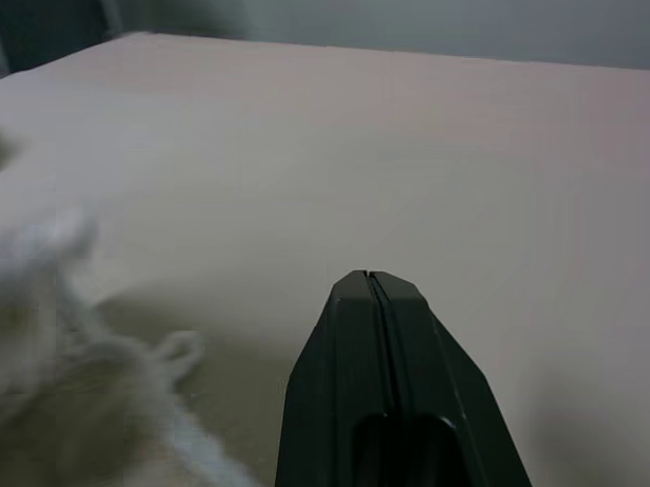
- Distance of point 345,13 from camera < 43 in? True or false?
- true
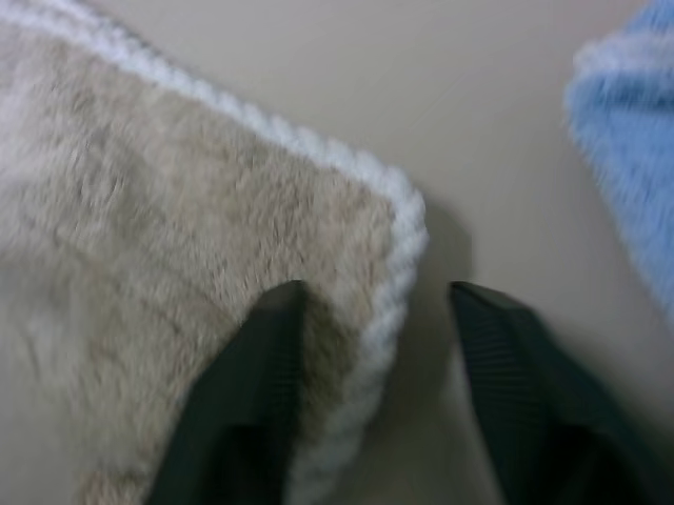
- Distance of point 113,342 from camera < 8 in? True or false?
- true
